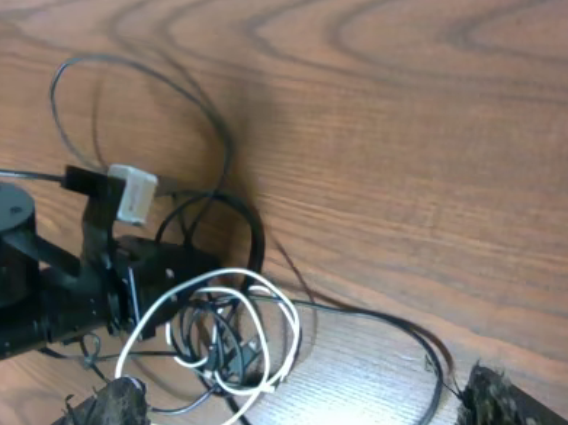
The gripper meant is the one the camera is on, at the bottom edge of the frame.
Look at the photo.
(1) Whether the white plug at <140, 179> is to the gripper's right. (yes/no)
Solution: No.
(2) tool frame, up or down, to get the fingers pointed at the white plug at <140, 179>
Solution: down
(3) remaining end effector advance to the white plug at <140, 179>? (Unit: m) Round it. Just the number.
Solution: 0.27
